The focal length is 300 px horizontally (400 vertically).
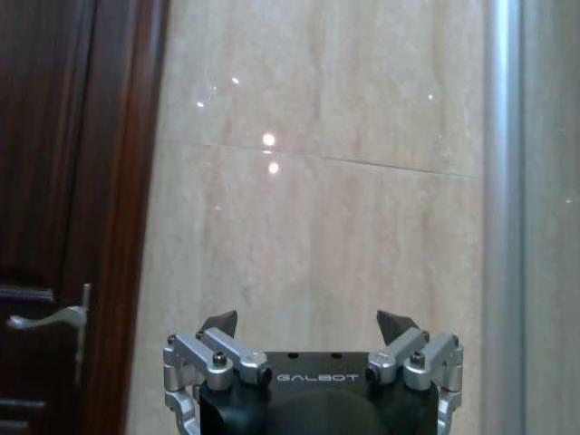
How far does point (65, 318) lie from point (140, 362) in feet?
0.499

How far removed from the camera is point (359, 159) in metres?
0.441

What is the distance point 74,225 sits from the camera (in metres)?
0.513

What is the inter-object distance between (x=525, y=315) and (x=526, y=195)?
0.405 ft

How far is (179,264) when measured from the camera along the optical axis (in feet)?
1.382

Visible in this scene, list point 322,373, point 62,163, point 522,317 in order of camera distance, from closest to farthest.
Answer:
point 322,373 < point 522,317 < point 62,163

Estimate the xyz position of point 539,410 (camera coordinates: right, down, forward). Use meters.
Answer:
(0.319, 0.181, 0.377)

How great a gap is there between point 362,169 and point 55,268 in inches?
20.91

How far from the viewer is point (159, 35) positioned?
0.431 m

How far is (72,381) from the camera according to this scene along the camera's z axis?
1.605 ft

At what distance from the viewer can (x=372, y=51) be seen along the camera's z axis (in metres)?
0.457

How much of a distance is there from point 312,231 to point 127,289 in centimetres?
25.9

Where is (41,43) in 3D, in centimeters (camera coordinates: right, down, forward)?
(-46.3, -24.9, 54.2)

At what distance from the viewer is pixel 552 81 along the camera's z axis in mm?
419

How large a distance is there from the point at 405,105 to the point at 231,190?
0.923 feet

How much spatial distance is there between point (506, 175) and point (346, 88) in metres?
0.247

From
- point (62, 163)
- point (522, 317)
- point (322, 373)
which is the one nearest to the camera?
point (322, 373)

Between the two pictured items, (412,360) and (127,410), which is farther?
(127,410)

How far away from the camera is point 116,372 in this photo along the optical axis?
38.4 cm

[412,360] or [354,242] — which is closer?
[412,360]

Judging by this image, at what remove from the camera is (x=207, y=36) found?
45.3 cm

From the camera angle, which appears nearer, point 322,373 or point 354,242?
point 322,373

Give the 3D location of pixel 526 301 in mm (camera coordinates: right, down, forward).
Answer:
(312, 78, 390)
